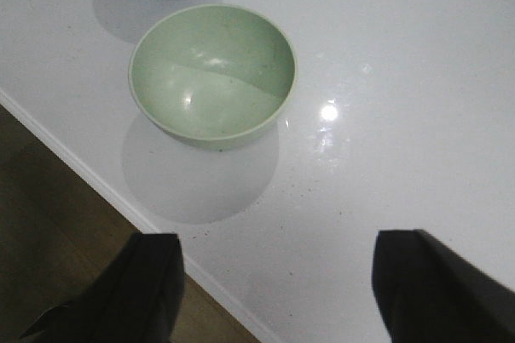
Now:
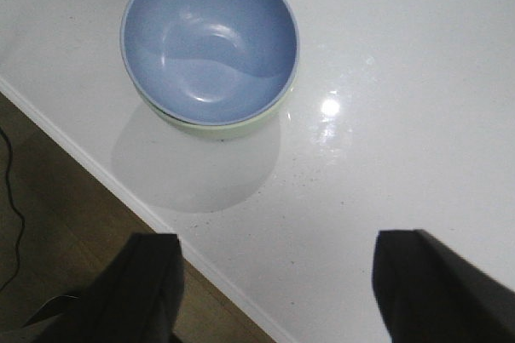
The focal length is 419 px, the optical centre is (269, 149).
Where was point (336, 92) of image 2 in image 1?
[334, 101]
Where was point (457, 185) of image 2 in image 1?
[455, 194]
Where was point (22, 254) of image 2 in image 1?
[19, 263]
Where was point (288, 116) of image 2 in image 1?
[287, 125]
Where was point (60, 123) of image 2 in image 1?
[58, 133]
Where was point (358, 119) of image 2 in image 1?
[356, 128]
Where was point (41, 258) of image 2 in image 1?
[38, 266]
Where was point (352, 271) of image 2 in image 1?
[351, 282]
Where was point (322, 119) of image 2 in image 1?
[320, 129]
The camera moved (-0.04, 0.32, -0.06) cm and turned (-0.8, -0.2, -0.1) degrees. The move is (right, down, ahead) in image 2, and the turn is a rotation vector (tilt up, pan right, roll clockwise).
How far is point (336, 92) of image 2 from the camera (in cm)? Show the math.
Same point in image 1: (334, 101)
Lens distortion: small
With the camera's turn undone = (334, 101) rotated by (0.8, 0.2, 0.1) degrees = (336, 95)
Shift in y = 95 - 92 = 3 px, too small to triangulate
Depth ~ 39.2 cm
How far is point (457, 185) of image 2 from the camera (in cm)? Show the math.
Same point in image 1: (455, 194)
Lens distortion: small
With the camera's turn undone = (455, 194) rotated by (0.8, 0.2, 0.1) degrees = (456, 188)
Shift in y = 188 - 185 = 3 px, too small to triangulate
Depth ~ 35.4 cm
